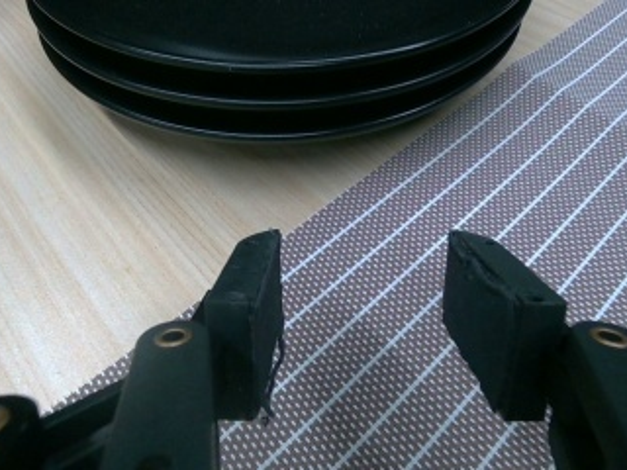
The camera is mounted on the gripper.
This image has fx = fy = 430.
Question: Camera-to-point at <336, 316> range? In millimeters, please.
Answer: 132mm

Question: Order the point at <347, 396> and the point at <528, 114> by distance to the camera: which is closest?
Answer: the point at <347, 396>

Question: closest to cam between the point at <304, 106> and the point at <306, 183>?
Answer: the point at <304, 106>

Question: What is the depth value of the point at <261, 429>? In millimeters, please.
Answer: 115mm

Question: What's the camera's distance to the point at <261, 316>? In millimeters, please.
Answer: 74mm

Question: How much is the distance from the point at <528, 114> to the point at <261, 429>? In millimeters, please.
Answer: 160mm

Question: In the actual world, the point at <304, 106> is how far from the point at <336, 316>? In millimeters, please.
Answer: 65mm

